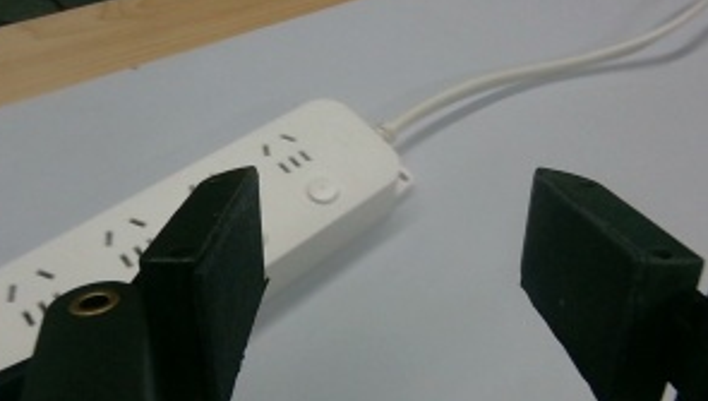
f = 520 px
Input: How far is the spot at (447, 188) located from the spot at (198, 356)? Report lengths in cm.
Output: 23.8 cm
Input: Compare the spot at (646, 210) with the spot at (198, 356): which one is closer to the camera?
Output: the spot at (198, 356)
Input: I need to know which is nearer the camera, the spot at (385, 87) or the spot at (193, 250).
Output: the spot at (193, 250)
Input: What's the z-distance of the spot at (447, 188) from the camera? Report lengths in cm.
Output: 30.1 cm
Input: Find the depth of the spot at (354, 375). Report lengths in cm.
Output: 23.4 cm
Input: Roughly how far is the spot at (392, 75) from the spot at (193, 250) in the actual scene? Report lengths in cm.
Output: 29.0 cm
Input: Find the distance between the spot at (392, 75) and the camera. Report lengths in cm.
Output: 35.0 cm
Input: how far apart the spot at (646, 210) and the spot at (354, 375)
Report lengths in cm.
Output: 20.1 cm
